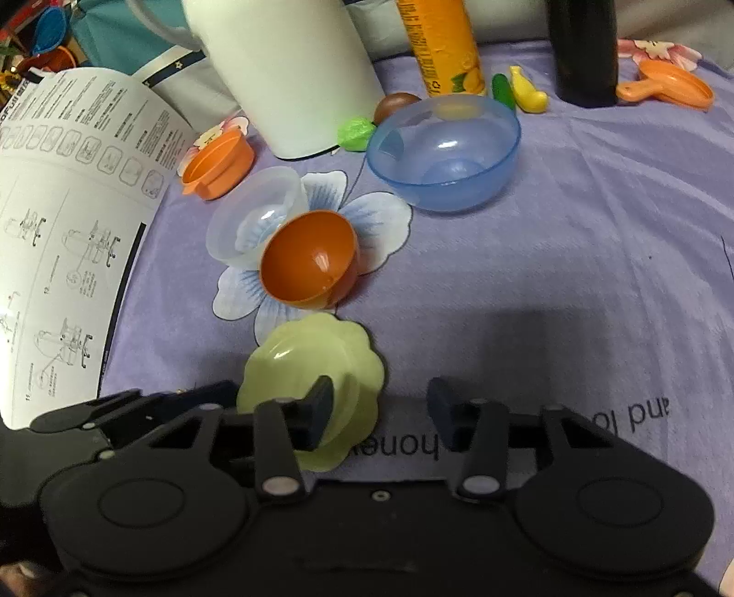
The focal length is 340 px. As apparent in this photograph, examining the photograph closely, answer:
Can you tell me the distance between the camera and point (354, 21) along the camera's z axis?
0.289 m

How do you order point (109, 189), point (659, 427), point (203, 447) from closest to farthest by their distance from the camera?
point (203, 447) < point (659, 427) < point (109, 189)

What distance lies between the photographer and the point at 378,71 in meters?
0.342

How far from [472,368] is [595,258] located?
9.8 cm

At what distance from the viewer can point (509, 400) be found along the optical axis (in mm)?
153

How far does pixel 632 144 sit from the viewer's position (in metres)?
0.190

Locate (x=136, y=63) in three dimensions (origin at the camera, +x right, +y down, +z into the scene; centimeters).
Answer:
(-42.1, -41.5, 35.9)

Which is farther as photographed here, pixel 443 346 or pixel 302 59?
pixel 302 59

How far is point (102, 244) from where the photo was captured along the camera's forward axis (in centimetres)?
33.1

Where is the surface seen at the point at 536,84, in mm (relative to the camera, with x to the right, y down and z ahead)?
(154, -216, 259)

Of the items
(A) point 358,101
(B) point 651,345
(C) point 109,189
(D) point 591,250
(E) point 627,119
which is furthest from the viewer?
(C) point 109,189

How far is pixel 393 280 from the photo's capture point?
0.211m

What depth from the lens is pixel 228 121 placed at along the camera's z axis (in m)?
0.427

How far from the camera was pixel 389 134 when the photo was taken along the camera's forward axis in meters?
0.224

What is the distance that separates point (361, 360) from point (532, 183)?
0.164 m

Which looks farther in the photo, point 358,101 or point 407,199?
point 358,101

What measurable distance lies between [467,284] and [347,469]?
0.121 meters

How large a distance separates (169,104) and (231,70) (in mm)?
325

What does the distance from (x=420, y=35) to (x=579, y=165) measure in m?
0.154

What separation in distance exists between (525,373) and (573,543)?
5.02 inches

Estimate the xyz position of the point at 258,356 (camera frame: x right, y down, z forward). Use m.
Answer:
(-0.068, 0.030, 0.180)

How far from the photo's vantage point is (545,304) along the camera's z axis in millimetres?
169

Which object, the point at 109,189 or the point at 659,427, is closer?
the point at 659,427
